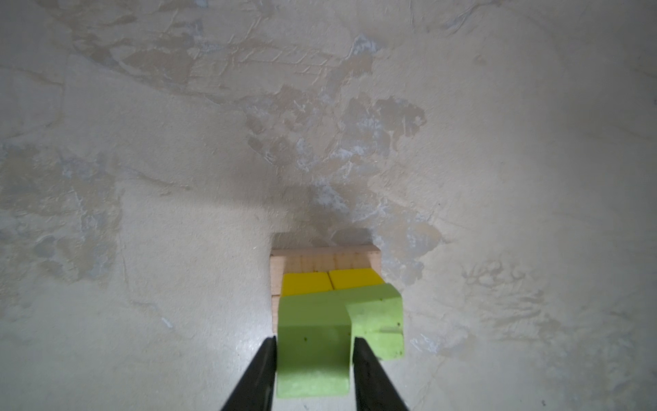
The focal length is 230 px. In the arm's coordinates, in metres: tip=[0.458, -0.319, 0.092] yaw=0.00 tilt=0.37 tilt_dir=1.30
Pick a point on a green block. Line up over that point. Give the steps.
Green block: pixel (316, 338)
Where the gripper would land: (313, 331)
Gap right in the picture ≈ 0.000 m
Gap up in the picture ≈ 0.000 m
Picture right, in the arm's axes = (cos(yaw), sin(yaw)) = (cos(0.00), sin(0.00)) = (1.000, 0.000)
Picture up, in the arm's axes = (-sin(yaw), cos(yaw)) = (0.000, 1.000)
Move = gap right × picture right + gap up × picture up = 0.000 × (1.000, 0.000) + 0.000 × (0.000, 1.000) = (0.000, 0.000) m
New position = tip + move = (0.458, -0.319) + (0.000, 0.000) = (0.458, -0.319) m
Distance to move = √(0.000² + 0.000²) = 0.000 m
Lined up to begin with (within 0.02 m)? 0.000 < 0.02, so yes
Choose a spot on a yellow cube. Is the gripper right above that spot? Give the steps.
Yellow cube: pixel (359, 277)
Where the gripper would land: (313, 331)
Gap right in the picture ≈ 0.032 m
Gap up in the picture ≈ 0.002 m
Picture right, in the arm's axes = (cos(yaw), sin(yaw)) = (cos(0.00), sin(0.00)) = (1.000, 0.000)
Picture up, in the arm's axes = (-sin(yaw), cos(yaw)) = (0.000, 1.000)
Move = gap right × picture right + gap up × picture up = 0.032 × (1.000, 0.000) + 0.002 × (0.000, 1.000) = (0.032, 0.002) m
New position = tip + move = (0.458, -0.319) + (0.032, 0.002) = (0.490, -0.317) m
Distance to move = √(0.032² + 0.002²) = 0.032 m
Lined up (within 0.02 m)? 0.032 ≥ 0.02, so no
